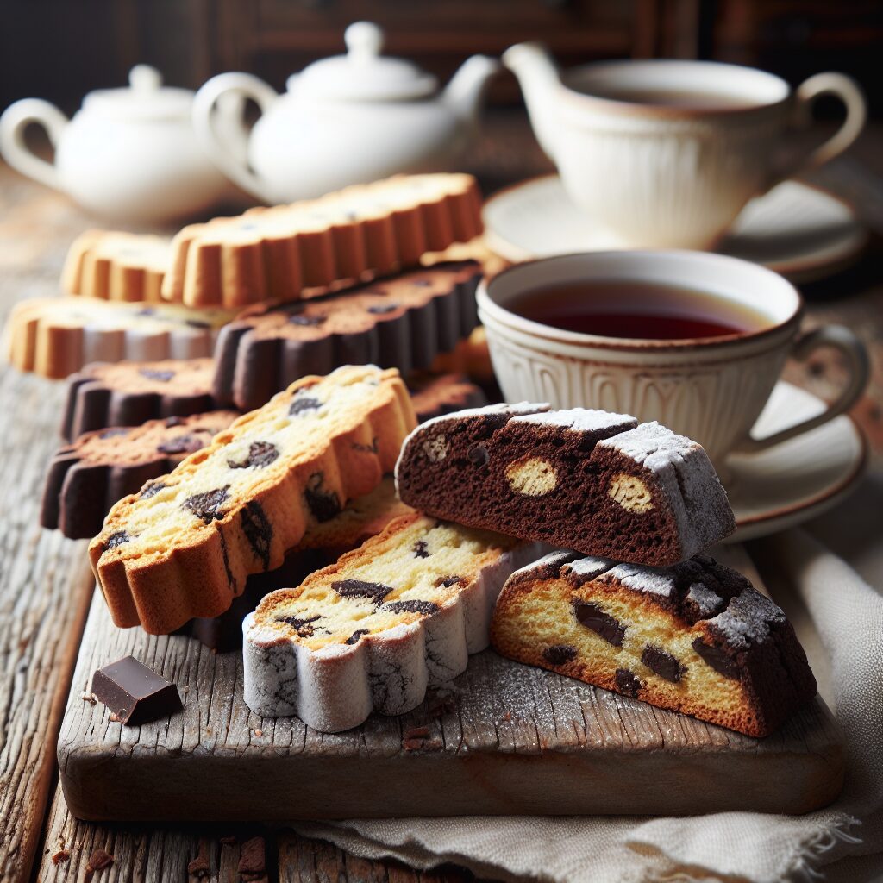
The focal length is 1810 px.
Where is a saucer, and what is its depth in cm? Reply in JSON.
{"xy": [755, 235], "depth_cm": 74.8}
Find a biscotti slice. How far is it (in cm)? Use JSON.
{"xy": [567, 481], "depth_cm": 48.7}
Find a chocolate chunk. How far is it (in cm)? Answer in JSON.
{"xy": [135, 691], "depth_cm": 47.5}
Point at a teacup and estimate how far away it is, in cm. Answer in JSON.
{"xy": [663, 367], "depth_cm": 53.7}
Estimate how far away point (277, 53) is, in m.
0.973
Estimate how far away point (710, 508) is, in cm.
48.5
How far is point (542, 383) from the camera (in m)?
0.556
